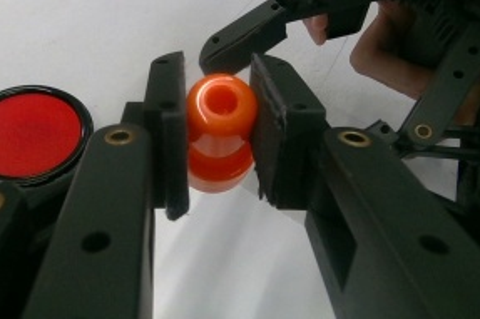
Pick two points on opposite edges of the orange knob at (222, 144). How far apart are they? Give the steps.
Physical span ≈ 3.7 cm
Endpoints: (222, 74), (222, 191)
Span in pixels = 191 − 74 = 117 px
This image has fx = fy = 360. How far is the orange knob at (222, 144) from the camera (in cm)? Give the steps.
Distance = focal length × physical span / span in pixels = 360 × 3.7 / 117 = 11.4 cm
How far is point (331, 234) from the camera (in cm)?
7.8
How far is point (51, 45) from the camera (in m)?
0.255
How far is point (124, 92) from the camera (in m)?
0.240
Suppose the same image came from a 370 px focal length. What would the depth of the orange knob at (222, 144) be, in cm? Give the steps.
Distance = focal length × physical span / span in pixels = 370 × 3.7 / 117 = 11.7 cm
